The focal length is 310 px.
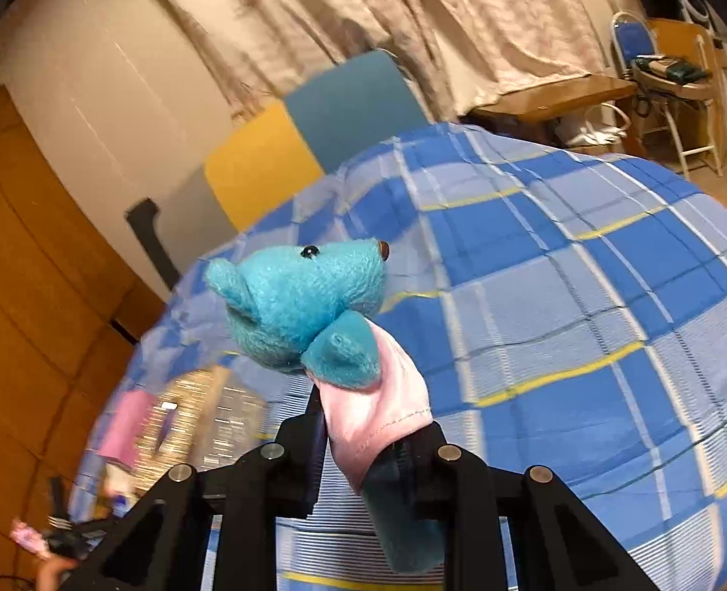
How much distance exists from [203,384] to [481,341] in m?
0.29

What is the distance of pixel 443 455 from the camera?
0.07 metres

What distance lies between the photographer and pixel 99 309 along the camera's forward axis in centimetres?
110.5

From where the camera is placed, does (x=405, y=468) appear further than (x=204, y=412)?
No

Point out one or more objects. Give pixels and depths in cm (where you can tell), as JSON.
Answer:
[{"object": "folding chair", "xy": [668, 86]}, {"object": "wooden desk", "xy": [561, 95], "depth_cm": 61.7}, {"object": "blue checked cloth", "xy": [561, 312], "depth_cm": 25.1}, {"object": "turquoise plush toy", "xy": [307, 307], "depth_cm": 10.6}]

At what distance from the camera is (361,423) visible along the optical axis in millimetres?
92

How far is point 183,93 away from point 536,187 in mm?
1338

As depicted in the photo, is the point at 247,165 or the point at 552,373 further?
the point at 247,165

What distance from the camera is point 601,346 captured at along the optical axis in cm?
20.4

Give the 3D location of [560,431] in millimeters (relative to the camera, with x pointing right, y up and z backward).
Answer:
(149, -100, -179)

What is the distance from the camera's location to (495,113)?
0.71 metres

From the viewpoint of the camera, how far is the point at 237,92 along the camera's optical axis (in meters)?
0.93

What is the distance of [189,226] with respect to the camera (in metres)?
1.05

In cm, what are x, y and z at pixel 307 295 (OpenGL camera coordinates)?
(-2.0, 0.0, -10.6)

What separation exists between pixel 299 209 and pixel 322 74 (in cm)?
49.7

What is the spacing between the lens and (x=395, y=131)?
850 mm

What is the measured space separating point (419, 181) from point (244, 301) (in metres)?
0.48

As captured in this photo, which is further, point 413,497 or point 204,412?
point 204,412
